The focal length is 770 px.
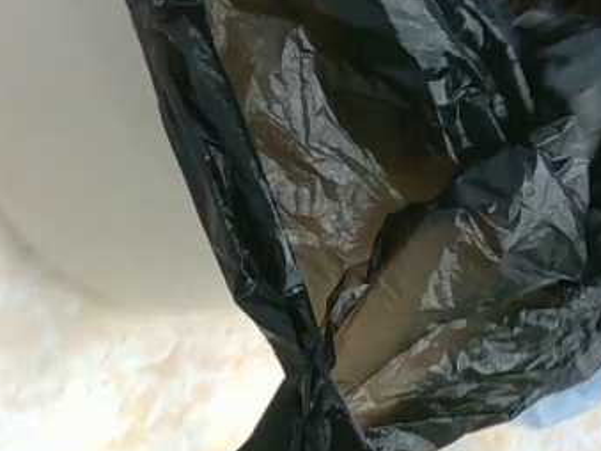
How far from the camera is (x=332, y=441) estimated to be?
108mm

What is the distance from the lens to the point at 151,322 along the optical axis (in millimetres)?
389

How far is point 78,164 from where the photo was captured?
0.381 meters

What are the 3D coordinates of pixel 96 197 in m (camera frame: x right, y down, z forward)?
(-0.101, -0.013, 0.384)

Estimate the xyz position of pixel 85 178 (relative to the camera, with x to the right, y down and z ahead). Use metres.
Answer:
(-0.106, -0.022, 0.382)

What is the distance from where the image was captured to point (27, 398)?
34.1 cm

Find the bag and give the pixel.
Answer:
[433,174]

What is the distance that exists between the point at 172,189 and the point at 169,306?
0.063 m

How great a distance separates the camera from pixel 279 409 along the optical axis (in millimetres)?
123

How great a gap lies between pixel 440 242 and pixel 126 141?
0.962ft

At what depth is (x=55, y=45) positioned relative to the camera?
386 mm

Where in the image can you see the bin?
(61, 174)

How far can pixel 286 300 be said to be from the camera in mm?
119

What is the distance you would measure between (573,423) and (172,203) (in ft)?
1.281

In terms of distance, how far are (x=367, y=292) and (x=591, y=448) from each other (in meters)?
0.561

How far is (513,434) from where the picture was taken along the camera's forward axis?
0.556 meters
